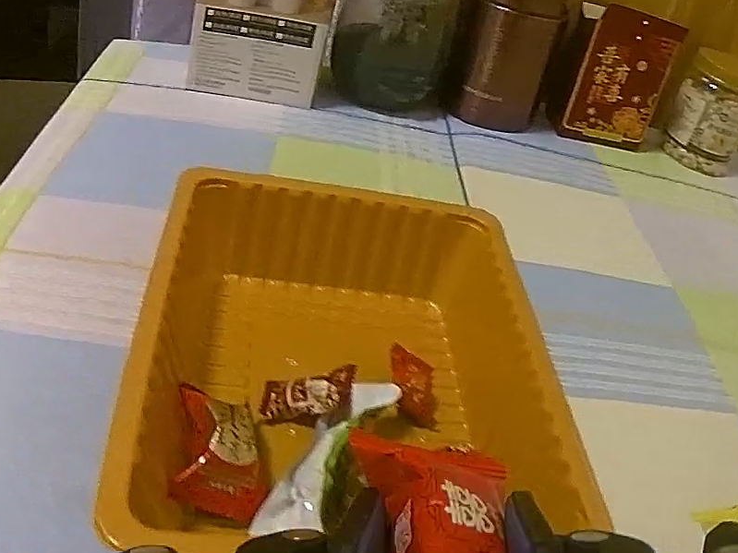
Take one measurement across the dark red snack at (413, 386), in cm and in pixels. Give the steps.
Physical span ≈ 4.5 cm
Endpoints: (410, 351), (417, 425)
Span in the image = √((417 - 410)² + (425 - 351)²) = 74 px
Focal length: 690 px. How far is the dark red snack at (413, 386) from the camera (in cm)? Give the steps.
Depth = focal length · physical span / span in the image = 690 · 4.5 / 74 = 42.0 cm
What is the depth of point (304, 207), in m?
0.434
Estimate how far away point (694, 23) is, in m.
0.775
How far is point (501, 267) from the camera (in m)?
0.430
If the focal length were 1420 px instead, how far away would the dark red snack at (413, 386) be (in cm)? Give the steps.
Depth = focal length · physical span / span in the image = 1420 · 4.5 / 74 = 86.4 cm
